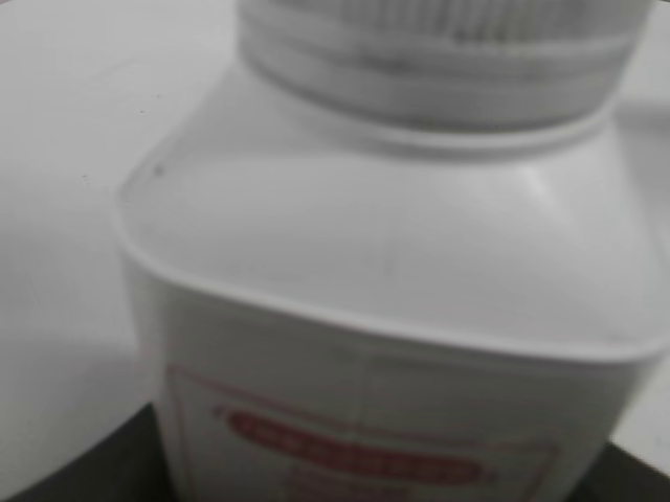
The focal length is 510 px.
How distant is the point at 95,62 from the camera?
0.29 meters

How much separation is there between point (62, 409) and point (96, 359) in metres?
0.02

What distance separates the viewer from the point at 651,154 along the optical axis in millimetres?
254

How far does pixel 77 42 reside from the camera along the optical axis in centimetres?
31.5

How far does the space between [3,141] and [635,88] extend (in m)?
0.34

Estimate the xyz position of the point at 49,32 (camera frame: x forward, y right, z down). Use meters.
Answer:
(0.323, -0.178, -0.125)

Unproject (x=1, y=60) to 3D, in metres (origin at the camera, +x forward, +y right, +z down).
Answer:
(0.287, -0.185, -0.096)

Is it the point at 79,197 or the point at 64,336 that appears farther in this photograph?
the point at 79,197

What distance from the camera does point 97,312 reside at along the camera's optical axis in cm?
15.6

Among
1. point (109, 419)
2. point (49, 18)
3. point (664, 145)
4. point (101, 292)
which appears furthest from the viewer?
point (49, 18)

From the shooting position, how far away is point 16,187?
0.655 feet

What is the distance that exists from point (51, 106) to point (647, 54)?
1.201 feet

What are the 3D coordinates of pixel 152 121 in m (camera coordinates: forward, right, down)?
(0.247, -0.087, -0.054)

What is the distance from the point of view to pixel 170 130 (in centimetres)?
24.3

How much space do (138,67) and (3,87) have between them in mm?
67

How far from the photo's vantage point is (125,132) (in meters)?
0.24

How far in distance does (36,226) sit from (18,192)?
0.077 feet

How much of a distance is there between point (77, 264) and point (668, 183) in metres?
0.24

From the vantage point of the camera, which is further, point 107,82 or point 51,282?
point 107,82

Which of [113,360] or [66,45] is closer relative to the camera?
[113,360]

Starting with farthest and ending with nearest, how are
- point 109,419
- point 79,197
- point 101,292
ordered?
point 79,197, point 101,292, point 109,419

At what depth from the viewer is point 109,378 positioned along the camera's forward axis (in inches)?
5.44

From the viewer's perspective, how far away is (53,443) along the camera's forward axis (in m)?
0.12
